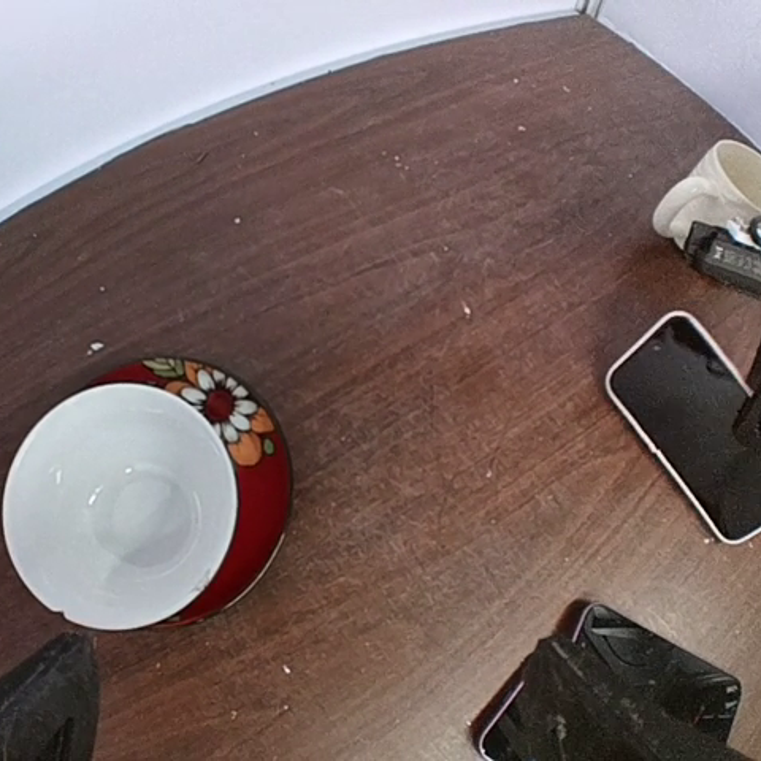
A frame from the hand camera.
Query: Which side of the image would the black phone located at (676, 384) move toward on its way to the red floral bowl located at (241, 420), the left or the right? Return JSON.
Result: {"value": "left"}
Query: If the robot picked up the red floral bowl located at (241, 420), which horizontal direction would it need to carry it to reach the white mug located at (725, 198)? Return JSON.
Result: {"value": "right"}
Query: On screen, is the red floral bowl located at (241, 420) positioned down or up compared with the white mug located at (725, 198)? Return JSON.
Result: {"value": "down"}
